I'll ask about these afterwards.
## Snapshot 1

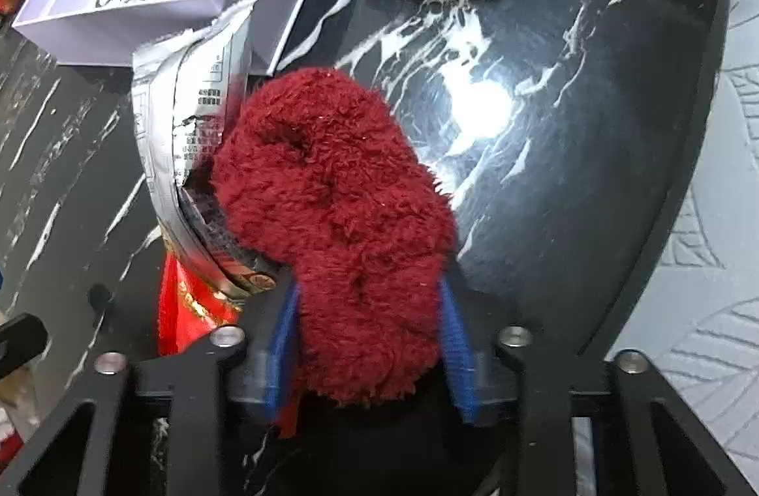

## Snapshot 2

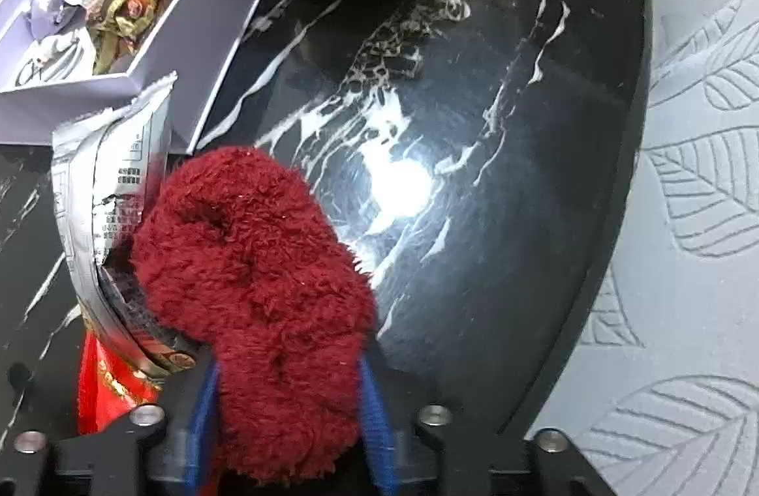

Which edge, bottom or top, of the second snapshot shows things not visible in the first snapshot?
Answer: top
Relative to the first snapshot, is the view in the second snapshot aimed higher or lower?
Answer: higher
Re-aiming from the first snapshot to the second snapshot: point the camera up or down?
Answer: up
